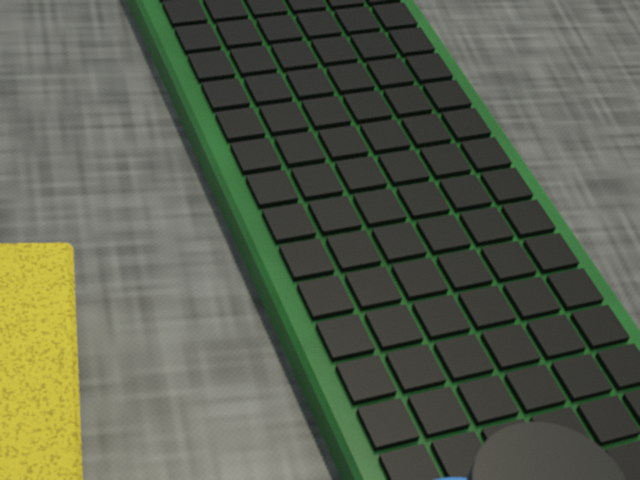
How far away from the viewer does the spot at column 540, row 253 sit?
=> About 48 cm
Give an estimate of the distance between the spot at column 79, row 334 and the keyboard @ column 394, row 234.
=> About 12 cm
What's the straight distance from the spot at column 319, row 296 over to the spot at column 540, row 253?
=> About 9 cm
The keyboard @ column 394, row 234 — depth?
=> About 47 cm
